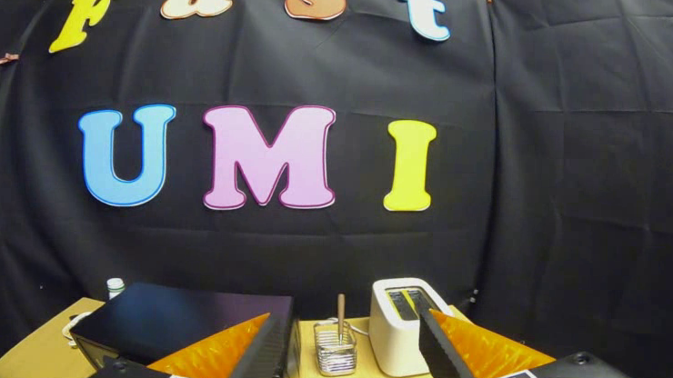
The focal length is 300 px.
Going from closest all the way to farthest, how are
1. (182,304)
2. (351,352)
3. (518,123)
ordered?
(182,304) < (351,352) < (518,123)

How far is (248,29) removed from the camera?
0.786 m

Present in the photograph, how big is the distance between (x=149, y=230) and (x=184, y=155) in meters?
0.277

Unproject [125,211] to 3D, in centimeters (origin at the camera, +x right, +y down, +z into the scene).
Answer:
(-63.7, 7.4, 73.5)

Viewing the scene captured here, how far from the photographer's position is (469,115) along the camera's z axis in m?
1.029

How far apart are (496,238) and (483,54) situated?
893 mm

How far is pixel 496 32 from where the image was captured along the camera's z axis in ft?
3.443

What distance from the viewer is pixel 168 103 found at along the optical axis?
0.753 m

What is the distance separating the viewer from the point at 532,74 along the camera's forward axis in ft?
3.004

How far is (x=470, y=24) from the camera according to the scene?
3.398 feet

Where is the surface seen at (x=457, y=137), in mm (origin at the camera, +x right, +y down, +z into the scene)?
(441, -218, 1013)

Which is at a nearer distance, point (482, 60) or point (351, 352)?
point (351, 352)

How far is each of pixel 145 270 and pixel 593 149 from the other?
5.020 ft

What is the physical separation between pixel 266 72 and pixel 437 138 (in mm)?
626

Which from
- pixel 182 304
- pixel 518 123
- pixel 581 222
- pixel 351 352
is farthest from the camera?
pixel 518 123

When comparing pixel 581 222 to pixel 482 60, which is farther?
pixel 482 60

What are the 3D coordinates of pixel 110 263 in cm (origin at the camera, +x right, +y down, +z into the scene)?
(-72.6, 26.8, 71.9)

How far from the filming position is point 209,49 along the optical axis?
77.0cm

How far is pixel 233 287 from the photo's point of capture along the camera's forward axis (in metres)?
0.829

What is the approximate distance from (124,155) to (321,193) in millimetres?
630

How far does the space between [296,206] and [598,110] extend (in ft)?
3.598

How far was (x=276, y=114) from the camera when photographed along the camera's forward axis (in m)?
0.842

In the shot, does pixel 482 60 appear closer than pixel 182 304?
No
